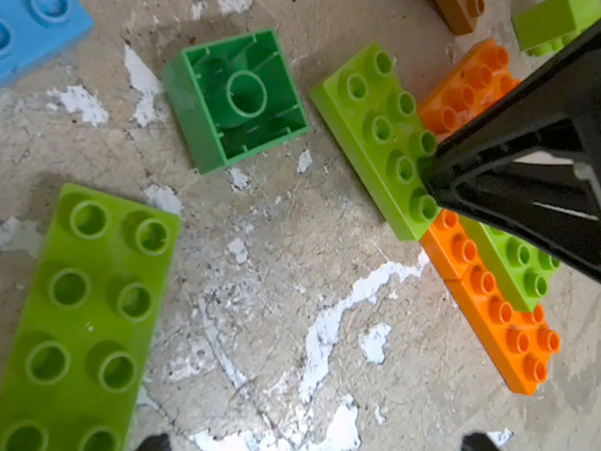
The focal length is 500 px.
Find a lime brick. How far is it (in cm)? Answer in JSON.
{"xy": [364, 104], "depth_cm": 17.5}
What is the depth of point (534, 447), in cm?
23.2
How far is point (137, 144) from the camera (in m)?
0.15
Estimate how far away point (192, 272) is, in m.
0.15
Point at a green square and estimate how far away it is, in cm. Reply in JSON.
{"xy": [64, 409], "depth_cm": 11.7}
